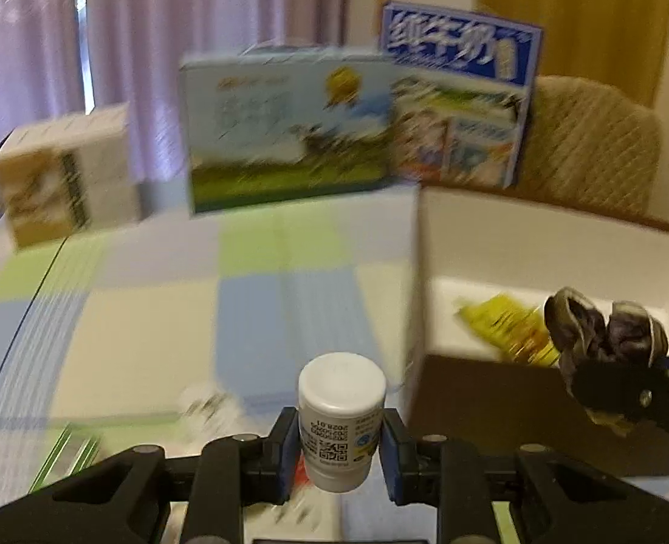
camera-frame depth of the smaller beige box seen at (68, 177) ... 48.0 centimetres
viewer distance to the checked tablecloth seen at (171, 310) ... 42.5 centimetres
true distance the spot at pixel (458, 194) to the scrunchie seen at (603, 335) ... 28.5 centimetres
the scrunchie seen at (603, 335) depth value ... 16.2 centimetres
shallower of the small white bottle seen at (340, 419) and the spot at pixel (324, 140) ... the small white bottle seen at (340, 419)
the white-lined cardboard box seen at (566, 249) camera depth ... 44.1 centimetres
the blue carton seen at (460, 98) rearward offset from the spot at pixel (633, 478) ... 32.0 centimetres
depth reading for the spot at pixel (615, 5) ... 64.5 centimetres
